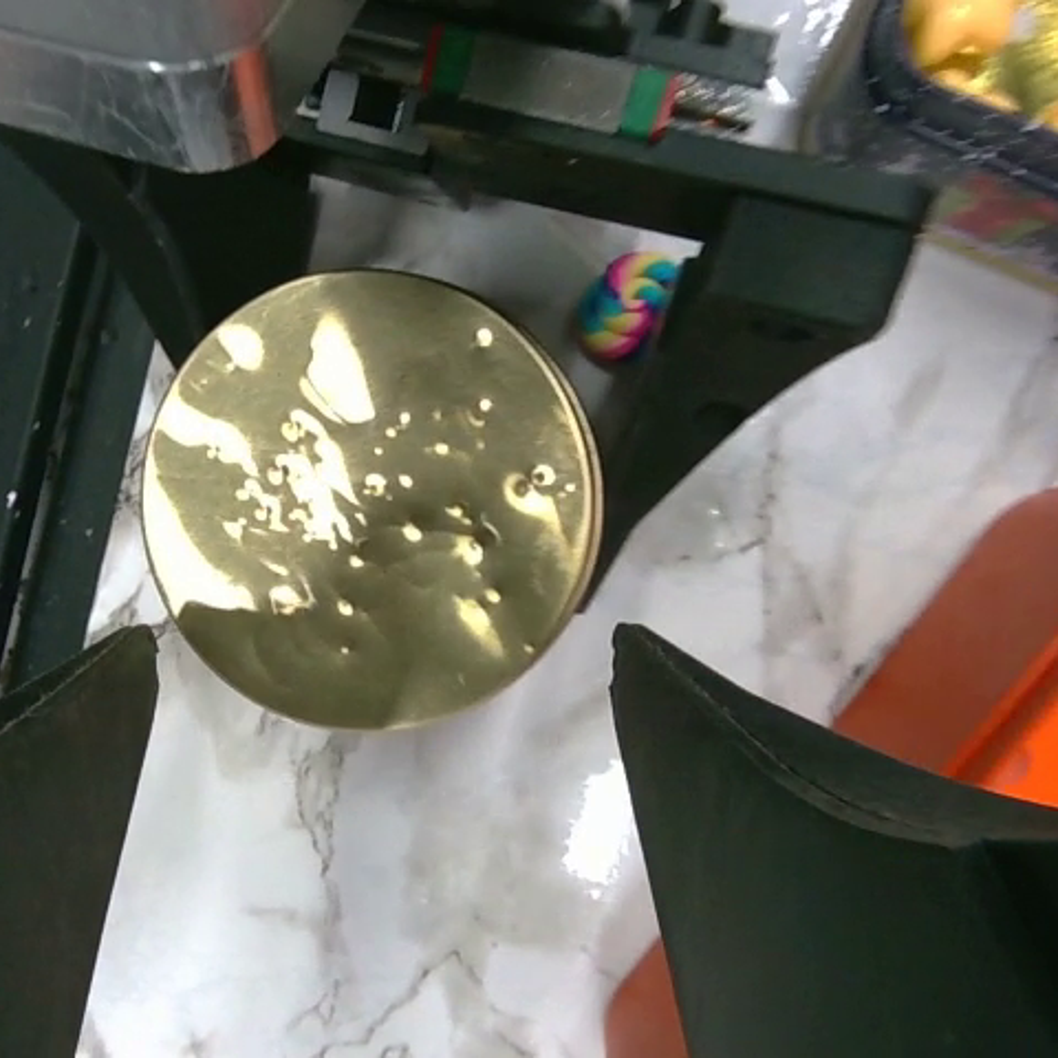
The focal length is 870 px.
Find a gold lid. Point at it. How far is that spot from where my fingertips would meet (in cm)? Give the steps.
Where the fingertips would meet: pixel (380, 648), depth ~ 14.9 cm
Gold lid: pixel (373, 494), depth ~ 14.9 cm
Ahead = object depth - fingertip depth = 14.9 - 14.9 = 0.0 cm
Right of the fingertips ~ -0.1 cm
Down from the fingertips ~ -2.6 cm
Distance = sqrt(ahead**2 + right**2 + down**2) = sqrt(0.0**2 + (-0.1)**2 + (-2.6)**2) = 2.6 cm
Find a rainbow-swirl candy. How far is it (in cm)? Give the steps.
Location: (622, 307)
Opposite edges: (598, 355), (648, 254)
Apparent size = sqrt((648 - 598)**2 + (355 - 254)**2) = 113 px
Actual size ~ 2.5 cm
Depth = focal length * actual size / apparent size = 870 * 2.5 / 113 = 19.2 cm
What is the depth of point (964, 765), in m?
0.150
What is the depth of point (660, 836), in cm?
12.2
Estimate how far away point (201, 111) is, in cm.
6.2
